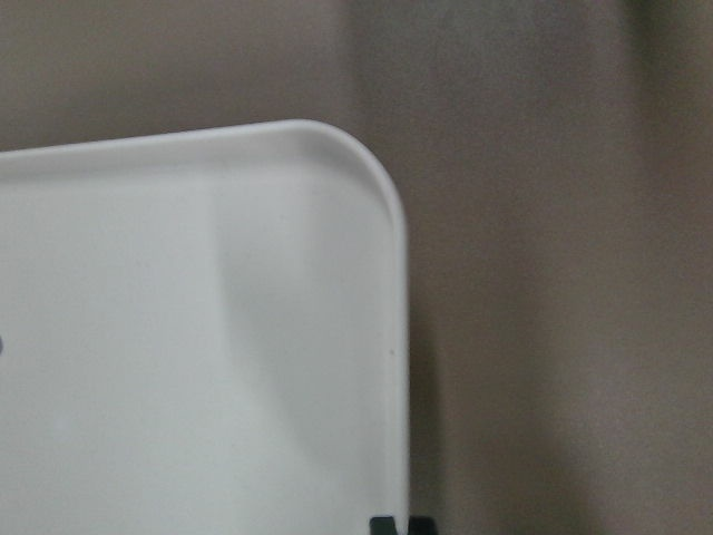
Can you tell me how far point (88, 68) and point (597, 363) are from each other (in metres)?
0.313

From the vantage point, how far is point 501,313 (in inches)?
9.90

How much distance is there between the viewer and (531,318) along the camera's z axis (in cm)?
24.8

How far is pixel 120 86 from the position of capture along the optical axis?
0.287 metres

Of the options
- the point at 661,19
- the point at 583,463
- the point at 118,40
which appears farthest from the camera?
the point at 118,40

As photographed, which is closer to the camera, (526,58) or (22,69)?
(526,58)

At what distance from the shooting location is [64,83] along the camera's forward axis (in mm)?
296

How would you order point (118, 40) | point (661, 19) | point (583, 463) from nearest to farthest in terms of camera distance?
point (661, 19), point (583, 463), point (118, 40)

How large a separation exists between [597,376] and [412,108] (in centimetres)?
15.5

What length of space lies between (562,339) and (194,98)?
0.226 metres

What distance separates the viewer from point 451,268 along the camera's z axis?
0.255 m

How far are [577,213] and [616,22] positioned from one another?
8.4 centimetres

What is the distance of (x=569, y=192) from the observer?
0.238 m

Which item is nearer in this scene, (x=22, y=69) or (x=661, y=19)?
(x=661, y=19)

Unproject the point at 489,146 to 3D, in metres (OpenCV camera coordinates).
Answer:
(0.062, -0.057, 0.244)

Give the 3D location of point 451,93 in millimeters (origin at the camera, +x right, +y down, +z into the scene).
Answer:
(45, -82, 246)

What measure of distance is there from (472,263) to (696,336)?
104 millimetres

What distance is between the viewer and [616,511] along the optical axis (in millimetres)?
249

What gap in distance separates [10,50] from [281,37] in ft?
0.561

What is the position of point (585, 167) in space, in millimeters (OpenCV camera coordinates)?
(104, -45, 235)

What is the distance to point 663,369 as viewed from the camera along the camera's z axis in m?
0.237

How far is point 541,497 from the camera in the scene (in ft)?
0.843

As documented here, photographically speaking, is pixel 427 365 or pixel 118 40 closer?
pixel 427 365
